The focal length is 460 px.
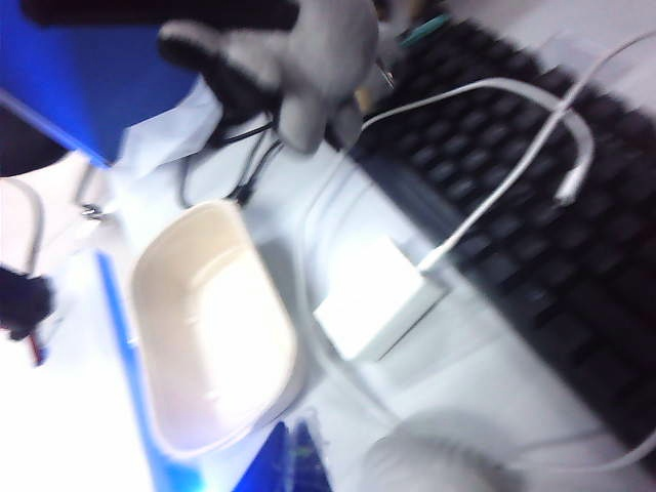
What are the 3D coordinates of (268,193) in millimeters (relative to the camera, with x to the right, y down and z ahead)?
(-59, -46, 417)

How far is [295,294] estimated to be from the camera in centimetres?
35.3

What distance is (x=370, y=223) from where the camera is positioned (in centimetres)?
34.8

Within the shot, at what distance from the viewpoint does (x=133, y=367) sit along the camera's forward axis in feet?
1.34

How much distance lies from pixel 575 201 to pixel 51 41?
0.46 metres

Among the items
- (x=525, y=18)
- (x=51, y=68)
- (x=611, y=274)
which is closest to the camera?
(x=611, y=274)

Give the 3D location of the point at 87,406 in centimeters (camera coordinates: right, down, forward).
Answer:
(-21.6, 14.2, 41.1)

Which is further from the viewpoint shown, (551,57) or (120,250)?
(120,250)

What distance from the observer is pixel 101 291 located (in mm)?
476

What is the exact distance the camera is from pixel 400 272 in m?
0.27

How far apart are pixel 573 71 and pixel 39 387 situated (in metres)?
0.54

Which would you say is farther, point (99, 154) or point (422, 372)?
point (99, 154)

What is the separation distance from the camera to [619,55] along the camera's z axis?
1.028 ft

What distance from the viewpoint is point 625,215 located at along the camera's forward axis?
0.763 ft

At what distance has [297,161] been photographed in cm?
41.6

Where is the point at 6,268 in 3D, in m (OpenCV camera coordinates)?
(-0.322, 0.023, 0.460)

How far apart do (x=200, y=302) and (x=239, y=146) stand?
0.542 ft

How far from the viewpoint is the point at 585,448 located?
0.23m

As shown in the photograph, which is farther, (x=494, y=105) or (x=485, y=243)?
(x=494, y=105)

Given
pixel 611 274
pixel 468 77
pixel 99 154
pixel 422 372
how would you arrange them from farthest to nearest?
pixel 99 154 > pixel 468 77 > pixel 422 372 > pixel 611 274

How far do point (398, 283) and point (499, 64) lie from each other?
16.7 cm

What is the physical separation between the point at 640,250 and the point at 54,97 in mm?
516

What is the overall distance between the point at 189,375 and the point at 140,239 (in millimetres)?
188
